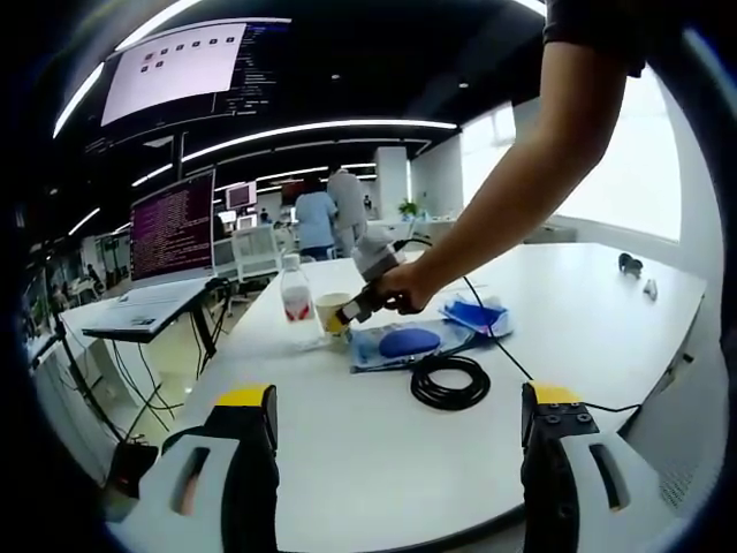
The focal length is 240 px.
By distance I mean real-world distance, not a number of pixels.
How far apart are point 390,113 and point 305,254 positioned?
301.7 cm

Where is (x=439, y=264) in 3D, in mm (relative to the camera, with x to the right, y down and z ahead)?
(62, -27, 317)

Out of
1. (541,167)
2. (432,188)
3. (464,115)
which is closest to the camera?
(541,167)

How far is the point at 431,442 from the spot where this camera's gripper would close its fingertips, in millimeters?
175

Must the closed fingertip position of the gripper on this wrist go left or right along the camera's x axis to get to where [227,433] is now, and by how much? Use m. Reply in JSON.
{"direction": "left", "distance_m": 0.056}

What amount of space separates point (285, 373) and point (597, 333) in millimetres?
630

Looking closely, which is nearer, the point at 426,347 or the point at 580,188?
the point at 426,347

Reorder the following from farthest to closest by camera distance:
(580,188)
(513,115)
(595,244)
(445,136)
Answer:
1. (445,136)
2. (513,115)
3. (580,188)
4. (595,244)

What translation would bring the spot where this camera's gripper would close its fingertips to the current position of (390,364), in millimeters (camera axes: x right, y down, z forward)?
(0, 78, 253)

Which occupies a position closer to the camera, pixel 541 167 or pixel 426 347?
pixel 541 167

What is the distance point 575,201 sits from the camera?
2120mm

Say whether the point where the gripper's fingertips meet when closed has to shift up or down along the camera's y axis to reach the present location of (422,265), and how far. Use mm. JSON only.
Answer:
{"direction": "up", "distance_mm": 77}

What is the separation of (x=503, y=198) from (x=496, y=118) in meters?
4.108

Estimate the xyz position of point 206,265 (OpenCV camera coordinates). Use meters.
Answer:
(-0.409, -0.042, 0.421)

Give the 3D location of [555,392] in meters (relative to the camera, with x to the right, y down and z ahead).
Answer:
(0.075, 0.049, 0.086)

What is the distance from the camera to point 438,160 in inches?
205.59

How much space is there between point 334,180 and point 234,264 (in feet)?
4.893

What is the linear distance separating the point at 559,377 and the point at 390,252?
338 millimetres

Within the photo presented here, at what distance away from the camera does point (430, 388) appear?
31.2 centimetres

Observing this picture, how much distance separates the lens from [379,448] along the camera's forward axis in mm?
230

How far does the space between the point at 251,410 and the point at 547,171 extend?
30.3 cm

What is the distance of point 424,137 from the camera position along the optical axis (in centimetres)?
508.8

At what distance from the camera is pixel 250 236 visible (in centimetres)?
225.9

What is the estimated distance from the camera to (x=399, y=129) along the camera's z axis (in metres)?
4.573

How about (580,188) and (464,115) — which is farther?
(464,115)

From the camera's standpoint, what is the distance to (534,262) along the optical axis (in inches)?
38.07

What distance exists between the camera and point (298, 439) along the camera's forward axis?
23.7 cm
